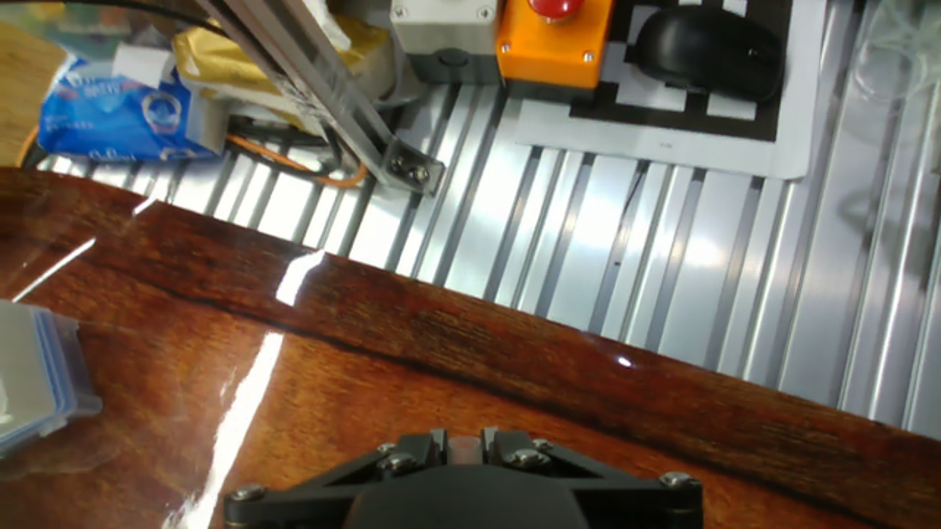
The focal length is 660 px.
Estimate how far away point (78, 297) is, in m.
0.538
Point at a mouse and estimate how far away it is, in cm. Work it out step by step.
Pixel: (707, 50)
Endpoints: (638, 38), (784, 63)
Apparent size = √((784 - 638)² + (63 - 38)²) = 148 px
True size ≈ 10.6 cm
Depth = focal length × true size / apparent size = 660 × 10.6 / 148 = 47.3 cm
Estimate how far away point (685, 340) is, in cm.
46.2
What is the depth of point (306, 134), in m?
0.539
